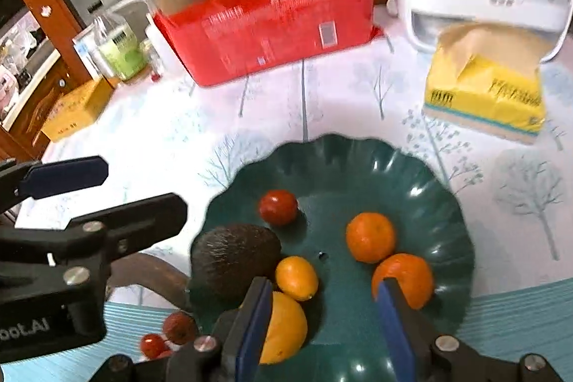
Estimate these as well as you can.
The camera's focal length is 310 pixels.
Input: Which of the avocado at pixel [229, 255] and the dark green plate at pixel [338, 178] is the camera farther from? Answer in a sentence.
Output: The dark green plate is the farther one.
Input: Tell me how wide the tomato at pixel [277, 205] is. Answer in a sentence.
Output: I'd estimate 3.5 centimeters.
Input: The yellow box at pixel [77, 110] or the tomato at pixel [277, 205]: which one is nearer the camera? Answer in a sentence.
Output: That's the tomato.
